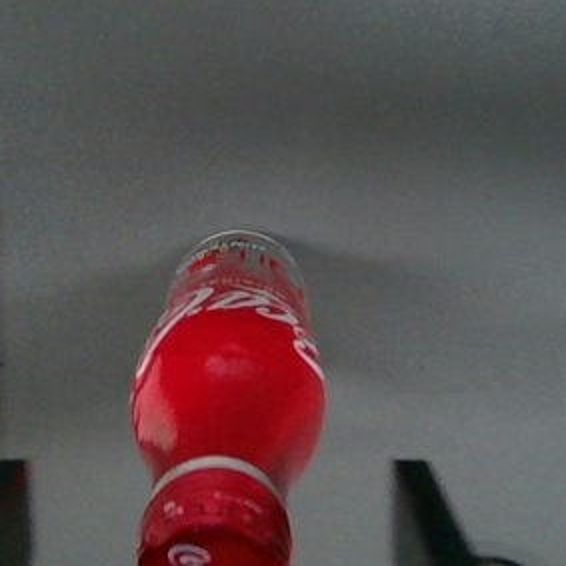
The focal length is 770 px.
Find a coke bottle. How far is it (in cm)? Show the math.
Location: (227, 413)
Edges: (137, 443), (317, 443)
Span in pixels = 317 - 137 = 180 px
True span: about 4.2 cm
Distance from the camera = focal length * true span / span in pixels = 770 * 4.2 / 180 = 18.0 cm
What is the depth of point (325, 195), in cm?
29.9
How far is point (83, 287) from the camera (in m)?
0.304
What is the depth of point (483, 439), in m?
0.318
